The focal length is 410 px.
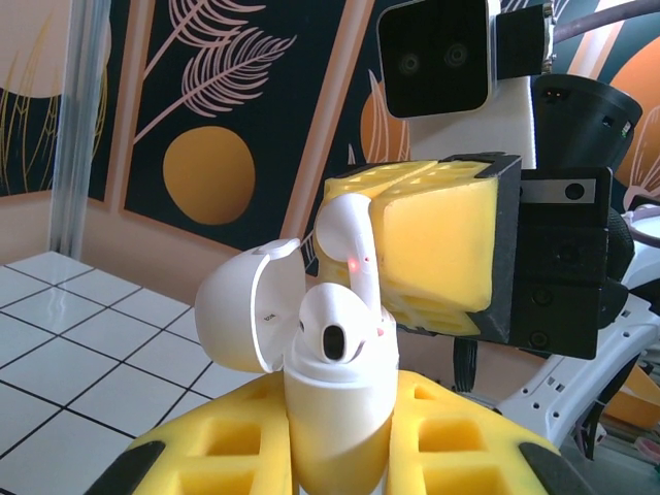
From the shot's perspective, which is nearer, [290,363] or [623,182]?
[290,363]

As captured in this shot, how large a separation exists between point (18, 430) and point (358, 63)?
0.649 metres

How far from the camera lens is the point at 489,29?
144 millimetres

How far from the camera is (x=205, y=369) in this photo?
0.591 meters

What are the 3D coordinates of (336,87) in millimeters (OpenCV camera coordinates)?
(14, -265, 662)

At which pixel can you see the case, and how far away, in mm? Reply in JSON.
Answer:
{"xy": [335, 407], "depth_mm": 68}

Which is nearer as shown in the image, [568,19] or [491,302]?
[491,302]

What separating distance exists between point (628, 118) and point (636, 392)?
797mm

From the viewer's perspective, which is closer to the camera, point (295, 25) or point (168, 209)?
point (295, 25)

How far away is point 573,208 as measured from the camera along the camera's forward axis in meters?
0.144

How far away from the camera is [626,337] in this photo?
0.402m

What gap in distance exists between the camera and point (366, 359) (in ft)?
0.228

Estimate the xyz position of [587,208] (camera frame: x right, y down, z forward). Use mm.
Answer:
(91, -14, 142)

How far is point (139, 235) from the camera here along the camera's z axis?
789mm

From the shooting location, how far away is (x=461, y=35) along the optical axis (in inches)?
5.86

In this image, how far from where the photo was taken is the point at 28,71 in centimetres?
62.8

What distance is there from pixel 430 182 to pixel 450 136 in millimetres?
80

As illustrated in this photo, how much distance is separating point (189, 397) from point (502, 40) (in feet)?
1.729
